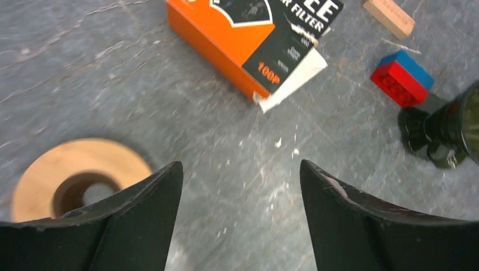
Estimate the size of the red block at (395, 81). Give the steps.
Actual size ≈ 6.9 cm
Endpoints: (379, 66), (419, 103)
Apparent size = √((419 - 379)² + (103 - 66)²) = 54 px
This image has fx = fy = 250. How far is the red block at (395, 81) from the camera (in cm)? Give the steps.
Distance = focal length × actual size / apparent size = 250 × 6.9 / 54 = 31.9 cm
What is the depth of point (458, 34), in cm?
36.7
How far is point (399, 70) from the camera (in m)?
0.30
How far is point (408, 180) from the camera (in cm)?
33.6
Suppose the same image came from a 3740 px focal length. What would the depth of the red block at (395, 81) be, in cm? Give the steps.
Distance = focal length × actual size / apparent size = 3740 × 6.9 / 54 = 477.9 cm
